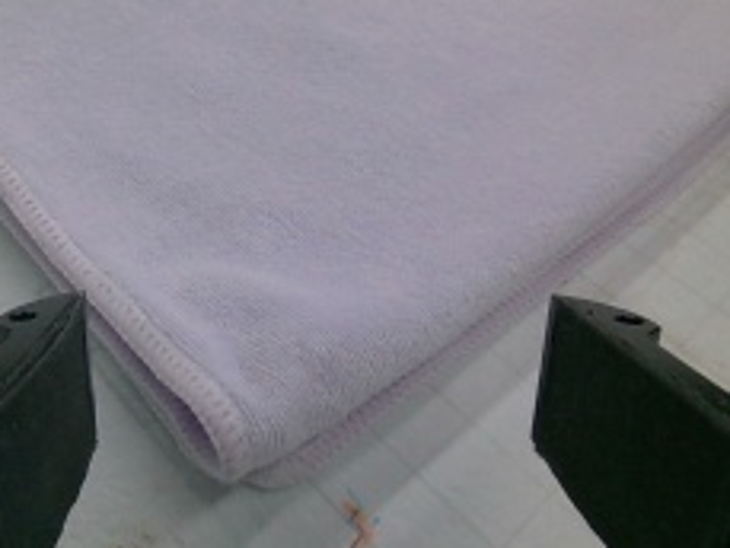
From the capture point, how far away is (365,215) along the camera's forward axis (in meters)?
0.18

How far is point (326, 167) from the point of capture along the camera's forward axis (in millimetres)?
191

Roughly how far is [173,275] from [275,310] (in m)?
0.03

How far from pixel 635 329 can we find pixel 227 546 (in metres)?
0.09

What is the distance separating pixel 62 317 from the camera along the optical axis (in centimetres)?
9.1

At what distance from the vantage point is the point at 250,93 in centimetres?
20.3

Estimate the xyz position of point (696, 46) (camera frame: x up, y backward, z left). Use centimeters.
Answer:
(7.6, -25.7, -10.9)

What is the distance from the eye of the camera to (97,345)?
0.525 feet

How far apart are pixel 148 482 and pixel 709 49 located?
229 millimetres

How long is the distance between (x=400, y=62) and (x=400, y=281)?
90mm

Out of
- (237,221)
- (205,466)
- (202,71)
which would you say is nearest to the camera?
(205,466)

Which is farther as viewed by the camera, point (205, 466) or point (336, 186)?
point (336, 186)

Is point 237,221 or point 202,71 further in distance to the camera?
point 202,71

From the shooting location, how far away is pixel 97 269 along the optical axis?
0.497 ft

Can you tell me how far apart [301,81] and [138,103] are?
50 millimetres

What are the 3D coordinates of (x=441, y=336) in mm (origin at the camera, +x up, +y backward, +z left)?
(-14, -163, -17)

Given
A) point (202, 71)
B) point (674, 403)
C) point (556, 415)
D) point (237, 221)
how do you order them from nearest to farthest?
point (674, 403) → point (556, 415) → point (237, 221) → point (202, 71)

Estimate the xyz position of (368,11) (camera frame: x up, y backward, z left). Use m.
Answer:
(0.088, -0.239, 0.000)

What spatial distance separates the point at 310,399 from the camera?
5.41 inches

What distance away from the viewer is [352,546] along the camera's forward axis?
0.474 feet

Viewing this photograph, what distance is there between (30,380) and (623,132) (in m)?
0.19

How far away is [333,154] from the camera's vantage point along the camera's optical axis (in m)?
0.20
